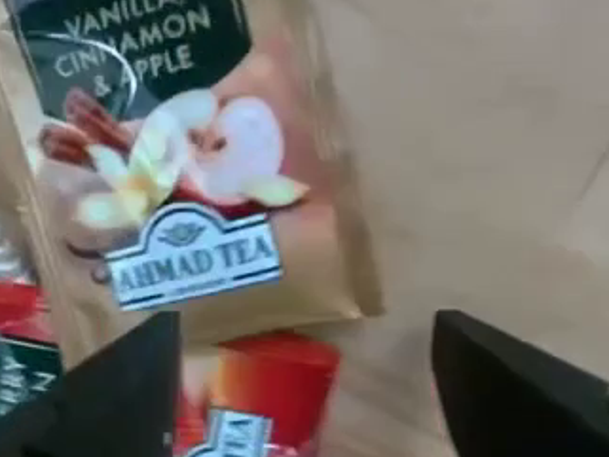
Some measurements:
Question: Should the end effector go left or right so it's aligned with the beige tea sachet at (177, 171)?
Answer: Aligning the TCP with the beige tea sachet at (177, 171) requires a shift to the left.

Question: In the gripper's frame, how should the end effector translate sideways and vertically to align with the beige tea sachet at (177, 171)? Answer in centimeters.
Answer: In the tool frame, pointing the fingers straight at the beige tea sachet at (177, 171) calls for a shift of 2.6 centimeters to the left and 2.5 centimeters up.

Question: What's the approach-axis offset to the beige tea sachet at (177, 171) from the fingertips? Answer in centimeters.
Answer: Projected onto the approach axis, the distance from the fingertips to the beige tea sachet at (177, 171) comes to 1.8 centimeters.

